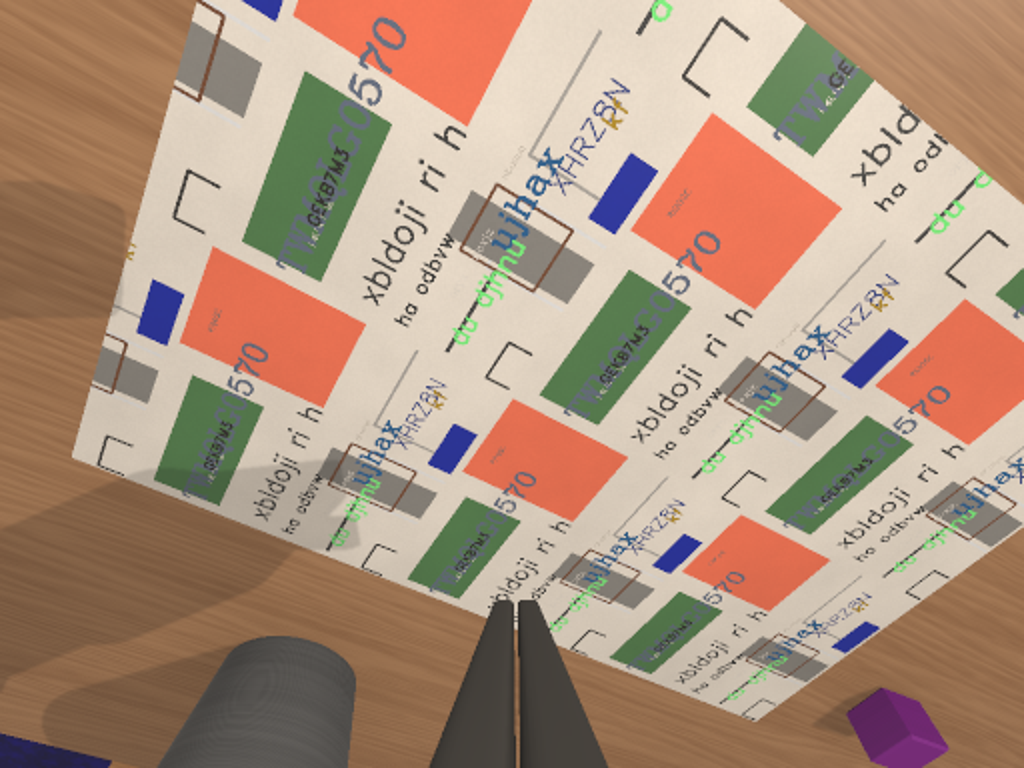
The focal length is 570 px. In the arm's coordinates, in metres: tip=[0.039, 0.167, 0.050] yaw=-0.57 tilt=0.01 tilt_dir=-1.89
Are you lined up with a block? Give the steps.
Block: pixel (897, 731)
Where the gripper would land: (511, 400)
Offset right in the picture ~ 0.157 m
Offset up in the picture ~ -0.154 m
Picture right, in the arm's axes = (cos(yaw), sin(yaw)) = (cos(-0.57), sin(-0.57)) = (0.842, -0.540)
Picture up, in the arm's axes = (-sin(yaw), cos(yaw)) = (0.540, 0.842)
Move = offset right * picture right + offset up * picture up = 0.157 * (0.842, -0.540) + (-0.154) * (0.540, 0.842) = (0.049, -0.214) m
New position = tip + move = (0.039, 0.167) + (0.049, -0.214) = (0.088, -0.047) m
Distance to move = sqrt(0.049**2 + (-0.214)**2) = 0.220 m
Lined up (within 0.02 m)? 0.220 >= 0.02, so no
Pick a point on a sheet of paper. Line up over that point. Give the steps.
Sheet of paper: pixel (577, 323)
Where the gripper would land: (511, 400)
Offset right in the picture ~ 0.018 m
Offset up in the picture ~ 0.025 m
Picture right, in the arm's axes = (cos(yaw), sin(yaw)) = (cos(-0.57), sin(-0.57)) = (0.842, -0.540)
Picture up, in the arm's axes = (-sin(yaw), cos(yaw)) = (0.540, 0.842)
Move = offset right * picture right + offset up * picture up = 0.018 * (0.842, -0.540) + 0.025 * (0.540, 0.842) = (0.029, 0.011) m
New position = tip + move = (0.039, 0.167) + (0.029, 0.011) = (0.068, 0.178) m
Distance to move = sqrt(0.029**2 + 0.011**2) = 0.031 m
Lined up already (within 0.02 m)? 0.031 >= 0.02, so no
